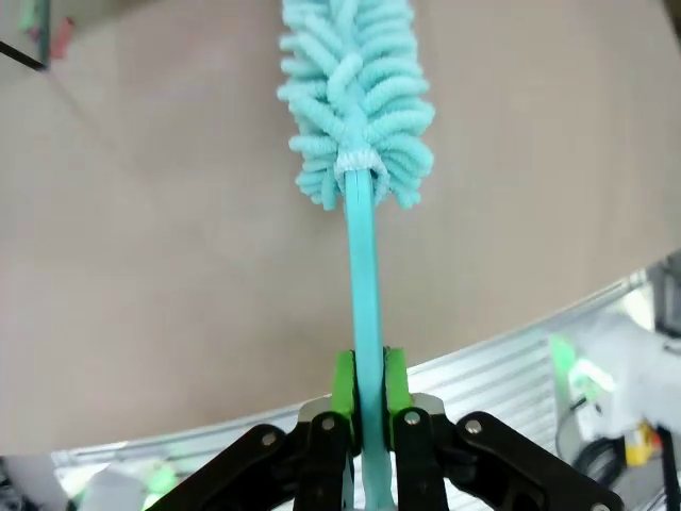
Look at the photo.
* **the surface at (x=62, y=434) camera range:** 31.6 centimeters.
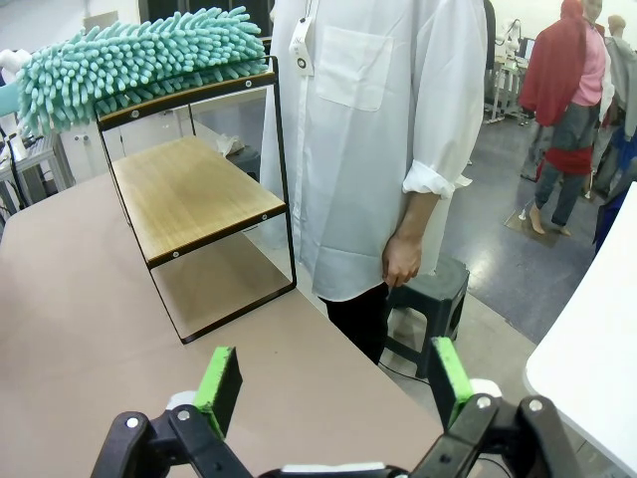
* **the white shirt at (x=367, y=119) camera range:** 56.8 centimeters.
